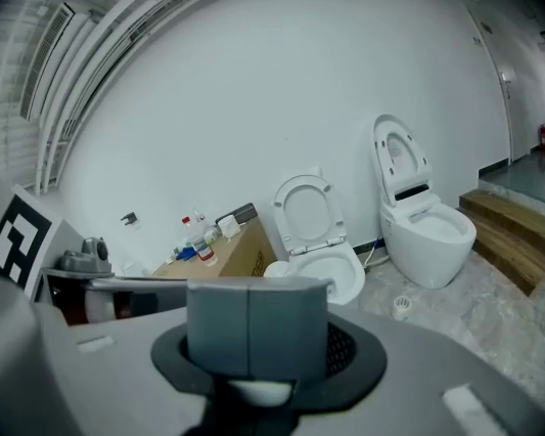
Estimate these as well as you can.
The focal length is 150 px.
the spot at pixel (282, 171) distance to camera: 1.031 meters.
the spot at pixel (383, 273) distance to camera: 0.912 meters.
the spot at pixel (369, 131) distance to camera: 0.877 meters.
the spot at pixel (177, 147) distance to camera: 1.044 meters.
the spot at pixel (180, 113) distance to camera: 0.951 meters.
